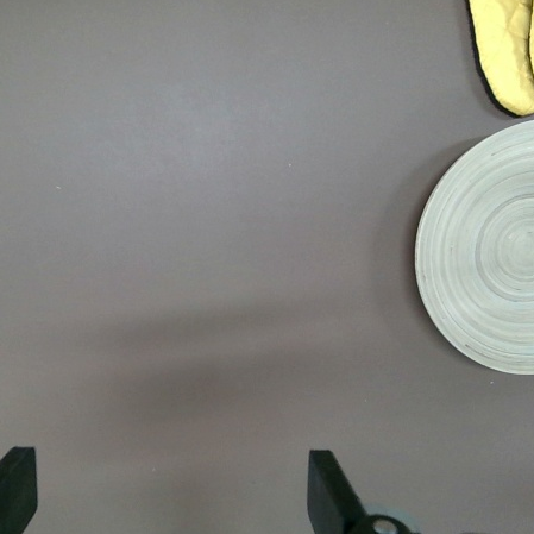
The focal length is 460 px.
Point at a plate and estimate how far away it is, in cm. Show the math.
Pixel: (497, 258)
Edge pixels: (497, 133), (497, 369)
Size in pixels = 369 - 133 = 236 px
Real size ≈ 27.9 cm
Depth = focal length × real size / size in pixels = 460 × 27.9 / 236 = 54.4 cm
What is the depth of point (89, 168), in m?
0.548
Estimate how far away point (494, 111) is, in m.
0.537
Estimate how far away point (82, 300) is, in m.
0.573
